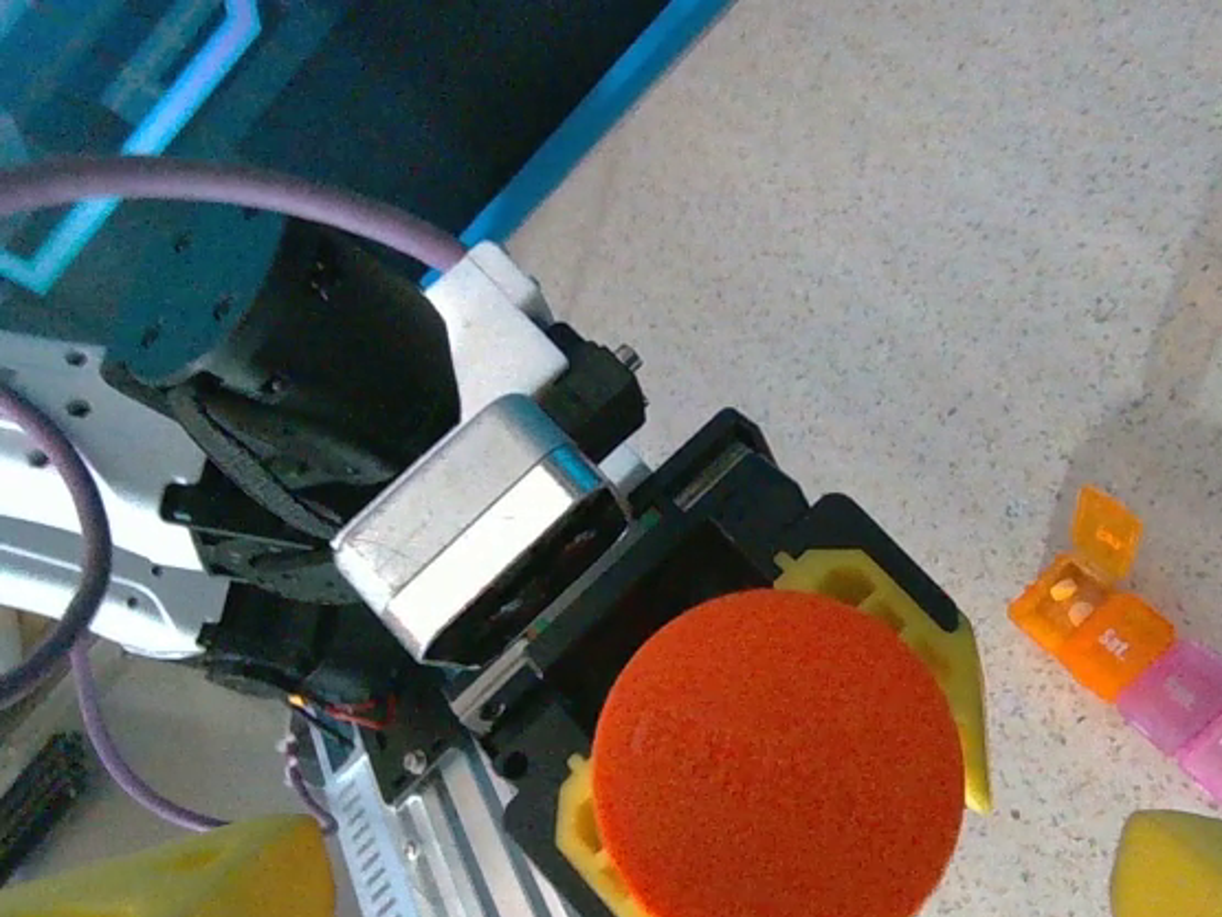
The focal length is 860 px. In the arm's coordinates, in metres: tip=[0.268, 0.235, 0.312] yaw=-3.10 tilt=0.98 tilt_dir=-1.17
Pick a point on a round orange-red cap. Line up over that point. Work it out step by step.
Round orange-red cap: at (779, 753)
Where the gripper would land: (786, 865)
Gap right in the image ≈ 0.001 m
Gap up in the image ≈ 0.013 m
Image right, in the arm's axes = (cos(yaw), sin(yaw)) = (cos(-3.10), sin(-3.10)) = (-0.999, -0.042)
Image up, in the arm's axes = (-sin(yaw), cos(yaw)) = (0.042, -0.999)
Move = gap right × image right + gap up × image up = 0.001 × (-0.999, -0.042) + 0.013 × (0.042, -0.999) = (0.000, -0.013) m
Target = tip + move = (0.268, 0.235) + (0.000, -0.013) = (0.268, 0.222) m
Length of the move = √(0.000² + (-0.013)²) = 0.013 m
Already lined up (within 0.02 m)? 0.013 < 0.02, so yes
